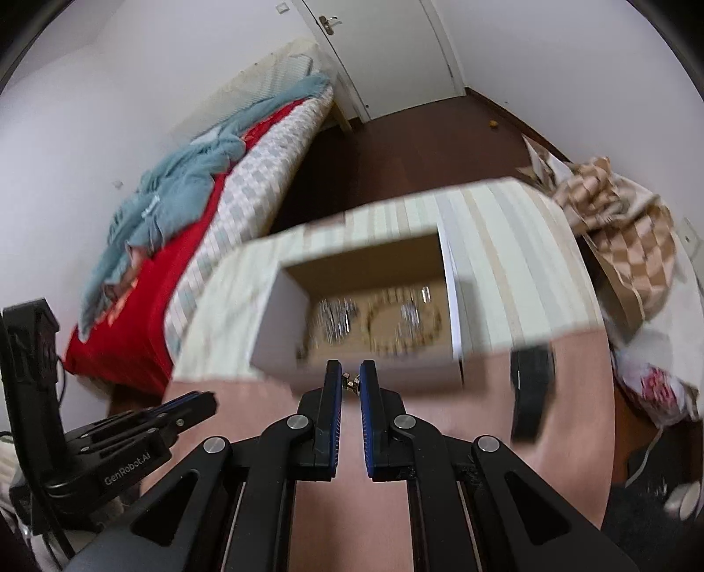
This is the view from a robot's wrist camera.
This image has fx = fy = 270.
Work out which of the point at 371,220 and the red cover at 145,304 is closer to the camera. Reply in plain English. -> It looks like the point at 371,220 is nearer.
Work out which of the point at 533,294 and the point at 412,179 is closer to the camera. Reply in plain English. -> It looks like the point at 533,294 is nearer.
Work out which of the point at 414,143 and the point at 136,317 is closer to the camera. Reply in plain English. -> It looks like the point at 136,317 is nearer.
Work out which of the point at 139,170 and the point at 187,154 is closer to the camera. Reply in plain English. -> It looks like the point at 187,154 is nearer.
